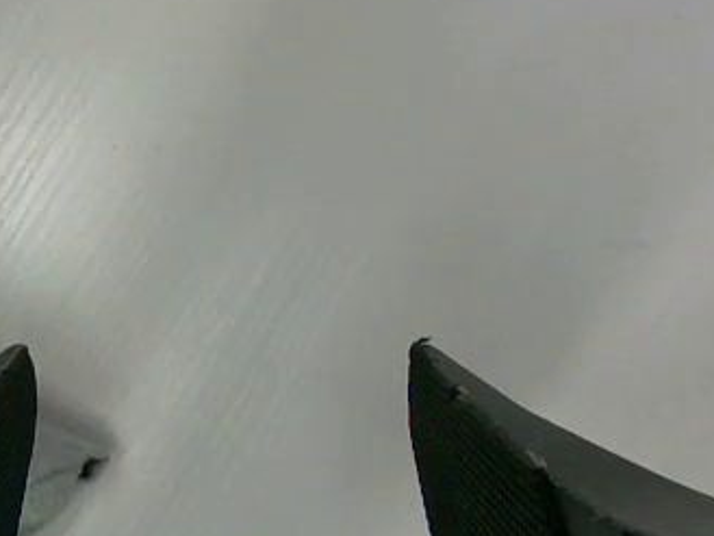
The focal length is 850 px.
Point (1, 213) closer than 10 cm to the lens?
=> No
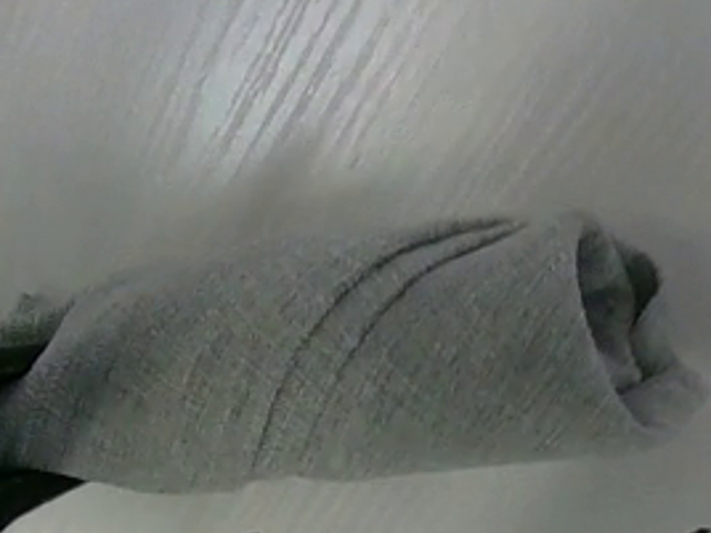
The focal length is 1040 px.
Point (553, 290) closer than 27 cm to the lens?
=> Yes
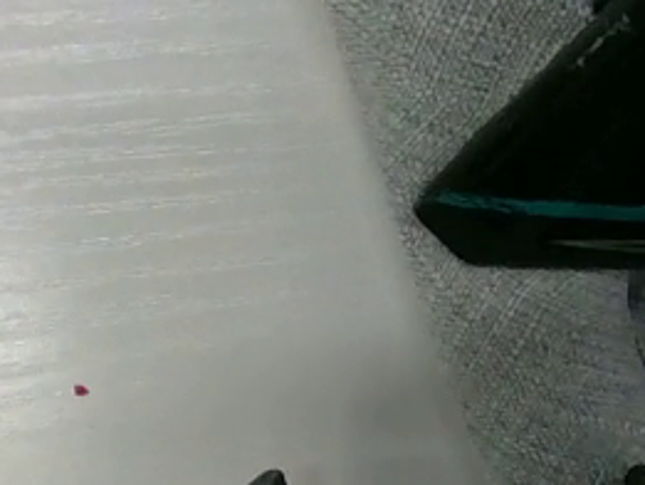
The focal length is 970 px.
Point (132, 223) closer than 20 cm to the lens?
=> Yes
